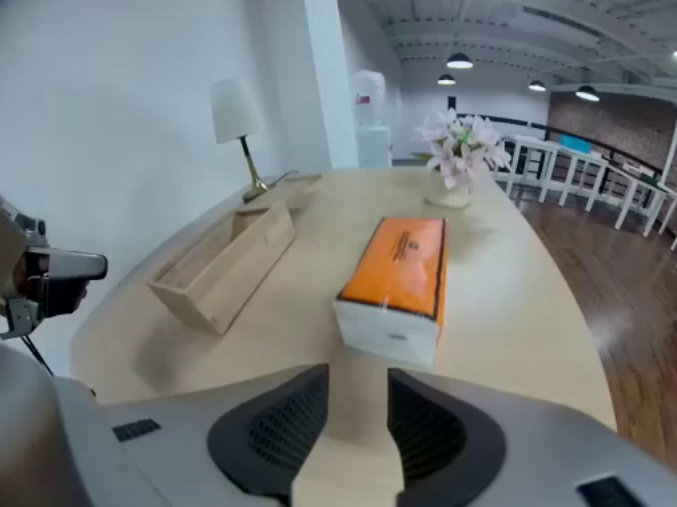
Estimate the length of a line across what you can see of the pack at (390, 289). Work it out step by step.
Actual size ≈ 8.2 cm
Edges: (343, 287), (443, 293)
Apparent size = √((443 − 343)² + (293 − 287)²) = 100 px
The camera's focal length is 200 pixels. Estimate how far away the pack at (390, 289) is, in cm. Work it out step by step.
Depth = focal length × actual size / apparent size = 200 × 8.2 / 100 = 16.4 cm
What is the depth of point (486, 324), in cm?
20.1
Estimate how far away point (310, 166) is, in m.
1.089
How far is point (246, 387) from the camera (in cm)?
7.1
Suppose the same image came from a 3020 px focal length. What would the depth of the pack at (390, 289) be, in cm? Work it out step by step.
Depth = focal length × actual size / apparent size = 3020 × 8.2 / 100 = 247.6 cm
